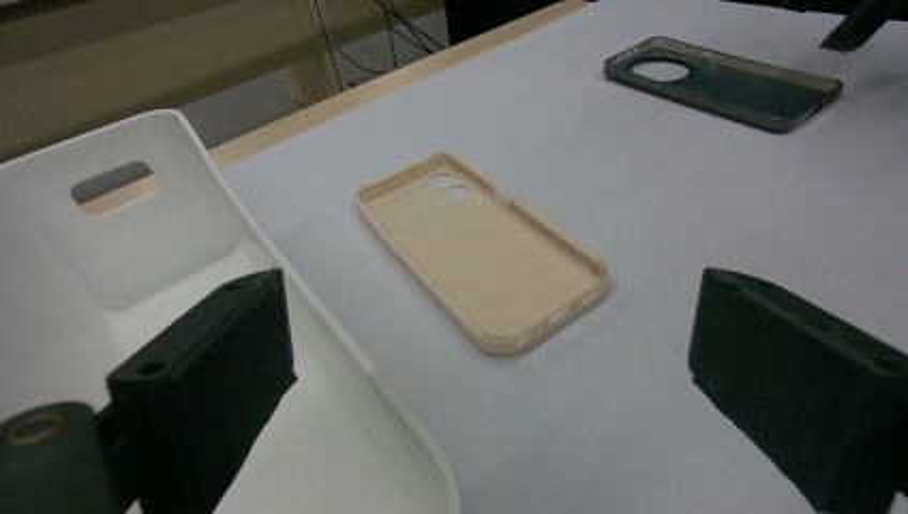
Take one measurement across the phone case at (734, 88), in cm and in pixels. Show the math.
Real span: about 17.2 cm
Opposite edges: (608, 57), (818, 109)
Apparent span = sqrt((818 - 608)^2 + (109 - 57)^2) = 216 px
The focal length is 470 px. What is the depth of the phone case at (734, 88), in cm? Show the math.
Distance = focal length * real span / apparent span = 470 * 17.2 / 216 = 37.4 cm
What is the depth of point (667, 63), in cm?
43.0
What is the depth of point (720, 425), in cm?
18.3
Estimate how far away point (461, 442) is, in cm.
19.1
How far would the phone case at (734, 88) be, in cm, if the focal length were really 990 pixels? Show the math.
Distance = focal length * real span / apparent span = 990 * 17.2 / 216 = 78.8 cm
